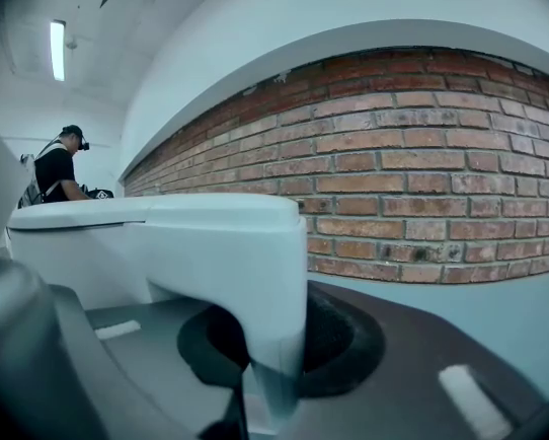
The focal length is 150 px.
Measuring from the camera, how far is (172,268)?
7.0 cm

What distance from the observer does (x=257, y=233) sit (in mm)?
66

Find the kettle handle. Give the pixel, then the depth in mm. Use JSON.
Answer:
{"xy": [268, 287], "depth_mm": 69}

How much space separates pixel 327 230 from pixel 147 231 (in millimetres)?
412

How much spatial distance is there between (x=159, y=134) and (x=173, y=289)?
120.0 cm

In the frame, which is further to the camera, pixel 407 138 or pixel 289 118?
pixel 289 118

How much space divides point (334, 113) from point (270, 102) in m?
0.249

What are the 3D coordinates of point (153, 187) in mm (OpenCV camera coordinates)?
(-1124, -279, 1204)

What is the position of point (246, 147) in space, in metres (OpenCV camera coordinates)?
(-0.111, -0.277, 0.548)

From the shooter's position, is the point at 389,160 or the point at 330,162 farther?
the point at 330,162

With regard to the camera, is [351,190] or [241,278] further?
[351,190]

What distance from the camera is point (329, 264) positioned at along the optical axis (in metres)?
0.426

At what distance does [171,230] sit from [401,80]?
57.7 cm

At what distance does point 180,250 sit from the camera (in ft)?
0.227

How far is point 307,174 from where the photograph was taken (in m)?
0.434

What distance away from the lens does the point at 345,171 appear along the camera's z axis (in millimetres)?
373

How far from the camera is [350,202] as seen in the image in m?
0.376

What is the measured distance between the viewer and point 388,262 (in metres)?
0.336
